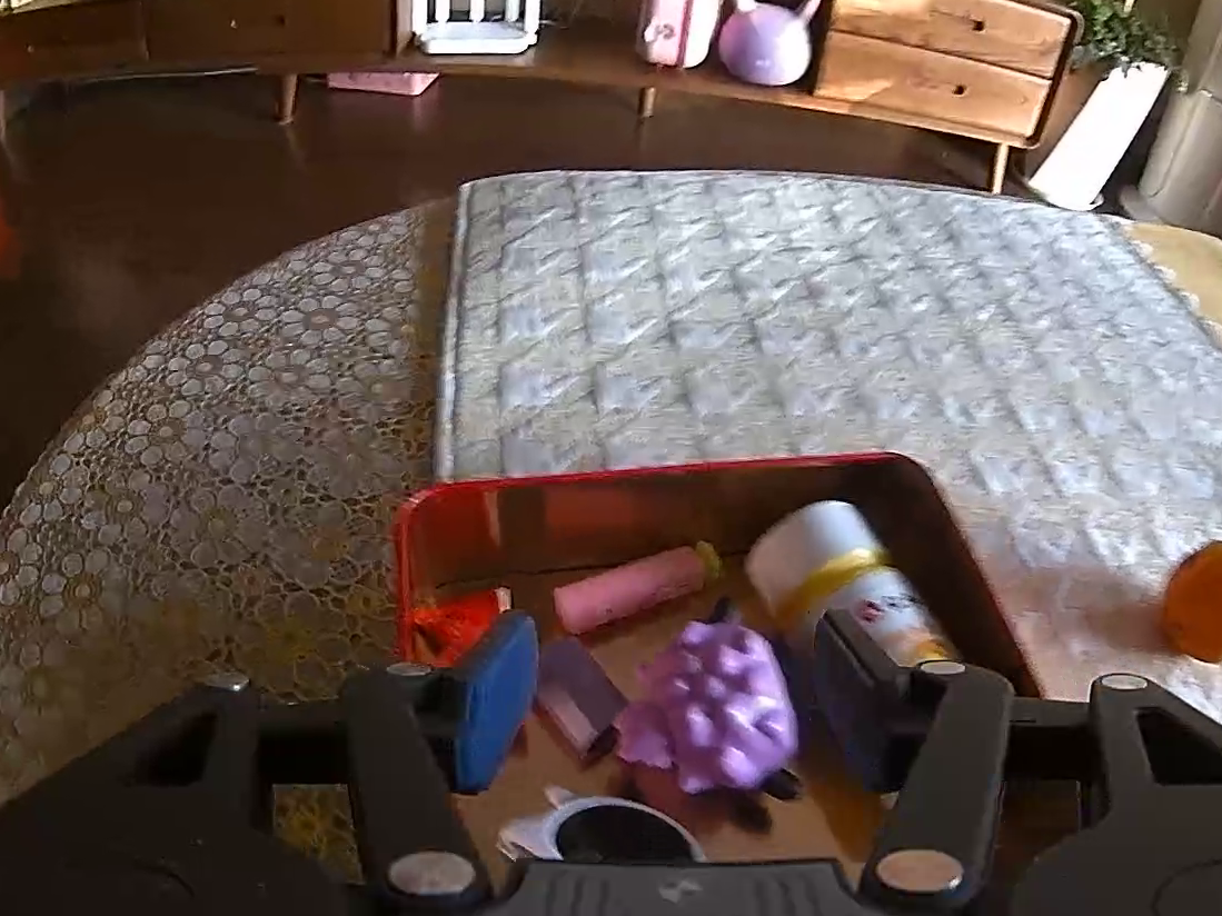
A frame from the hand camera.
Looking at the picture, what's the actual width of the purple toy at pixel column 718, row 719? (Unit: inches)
2 inches
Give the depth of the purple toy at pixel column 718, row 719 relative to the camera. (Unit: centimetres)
22 centimetres
